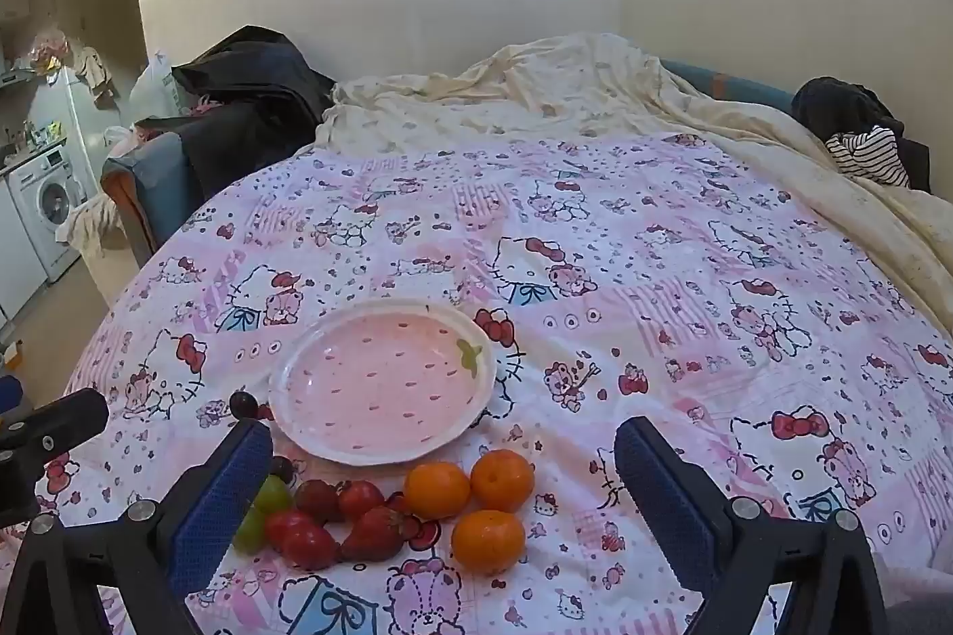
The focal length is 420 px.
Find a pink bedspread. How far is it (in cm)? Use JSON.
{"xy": [649, 278], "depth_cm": 42.4}
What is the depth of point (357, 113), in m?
1.26
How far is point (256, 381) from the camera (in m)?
0.36
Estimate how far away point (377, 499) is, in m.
0.26
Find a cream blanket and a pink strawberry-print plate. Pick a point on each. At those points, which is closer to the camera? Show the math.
Cream blanket: at (574, 86), depth ≈ 127.0 cm
Pink strawberry-print plate: at (386, 379), depth ≈ 37.7 cm
Comparison: 37.7 < 127.0
Closer to the camera: pink strawberry-print plate
